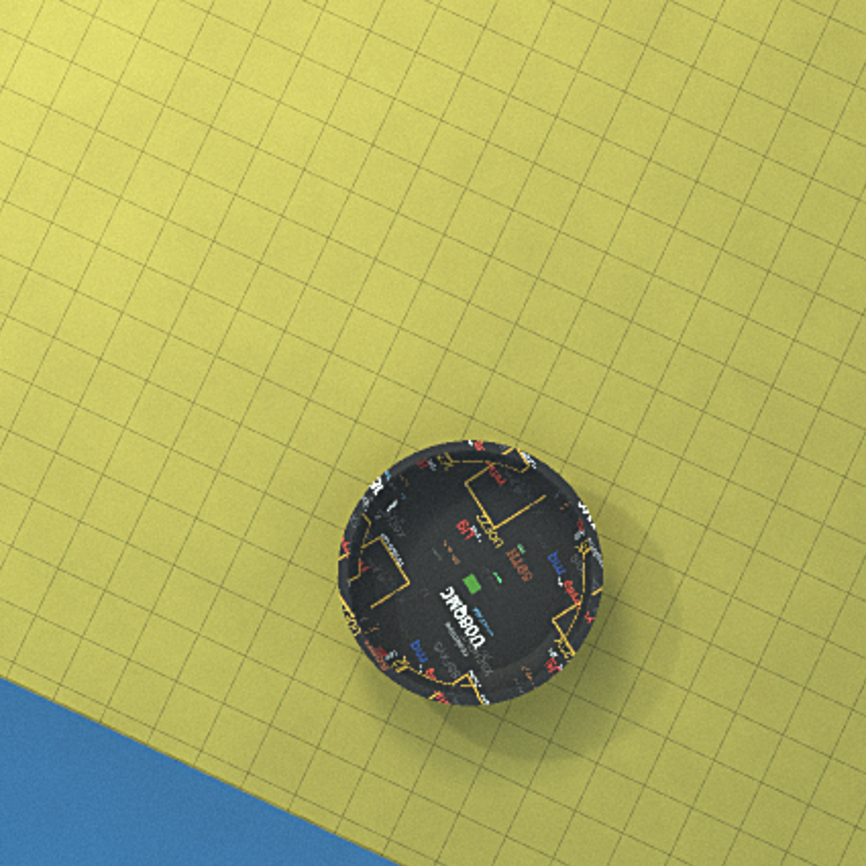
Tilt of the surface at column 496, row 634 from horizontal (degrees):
0 deg
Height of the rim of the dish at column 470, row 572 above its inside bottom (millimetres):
23 mm
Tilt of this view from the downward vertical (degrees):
7 deg
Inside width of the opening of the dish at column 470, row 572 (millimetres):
129 mm
